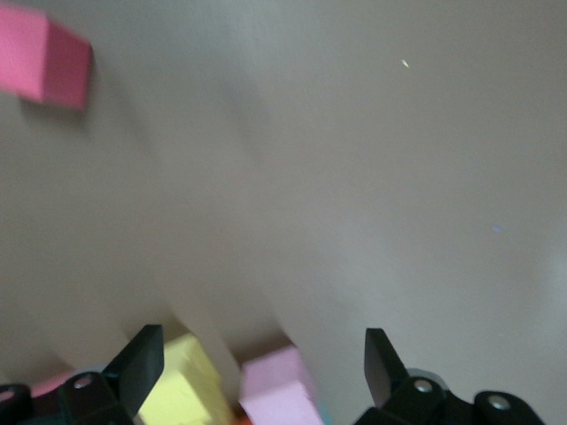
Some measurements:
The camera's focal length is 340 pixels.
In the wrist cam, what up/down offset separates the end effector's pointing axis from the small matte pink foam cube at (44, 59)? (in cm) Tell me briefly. A correction of 17.2 cm up.
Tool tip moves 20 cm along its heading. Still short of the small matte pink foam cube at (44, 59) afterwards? No.
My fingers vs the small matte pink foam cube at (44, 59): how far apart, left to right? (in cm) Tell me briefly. About 17.3 cm to the left, I think.
